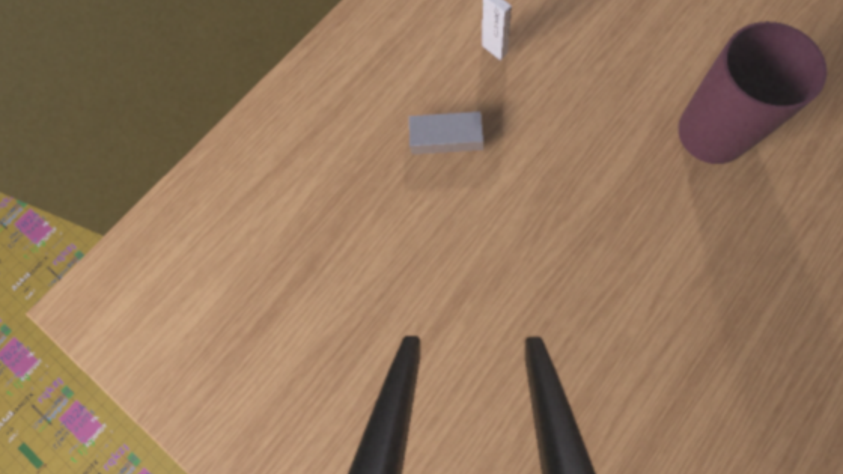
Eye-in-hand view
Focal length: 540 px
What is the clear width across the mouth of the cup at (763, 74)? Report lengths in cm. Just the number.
7.1
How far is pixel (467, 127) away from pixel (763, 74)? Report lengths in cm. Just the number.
25.9
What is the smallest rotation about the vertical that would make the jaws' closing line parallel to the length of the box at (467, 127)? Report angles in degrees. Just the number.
4
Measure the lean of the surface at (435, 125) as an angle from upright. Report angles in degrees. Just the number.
90
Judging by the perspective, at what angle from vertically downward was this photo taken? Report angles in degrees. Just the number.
17
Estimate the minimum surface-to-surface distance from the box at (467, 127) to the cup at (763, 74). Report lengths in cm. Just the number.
18.4
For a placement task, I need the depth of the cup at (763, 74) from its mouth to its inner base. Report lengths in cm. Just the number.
10.8
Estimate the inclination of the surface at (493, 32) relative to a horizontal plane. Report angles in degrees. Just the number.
90
